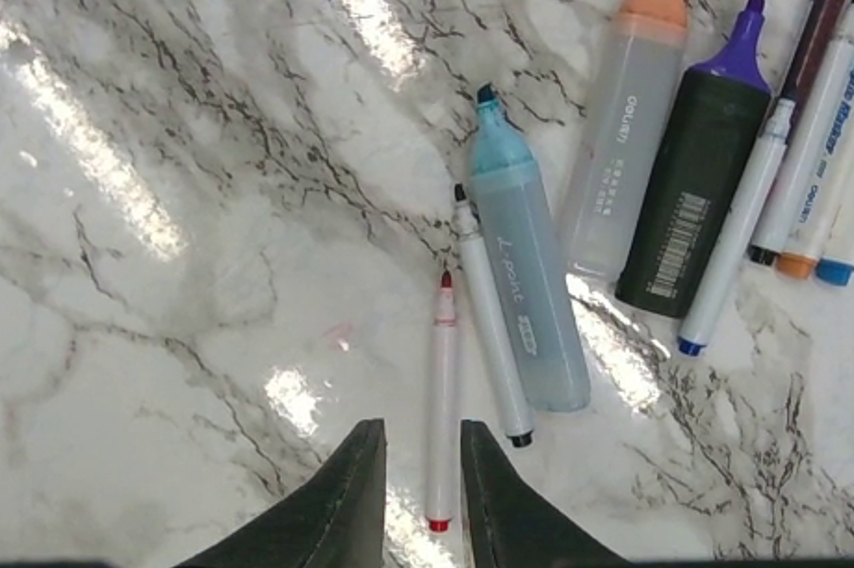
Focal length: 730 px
Prompt: Is the fingertip distance to the blue cap @ (838, 273) shorter than 40 centimeters? Write 1 for yes and 0 for no.
Response: 1

Prompt: How much do the fingers need to go left or right to get in line with the thin white pen @ (697, 329)?
Response: right 8.6 centimeters

Prompt: Is the dark highlighter @ (721, 104) sitting left or right of the fingertips?
Response: right

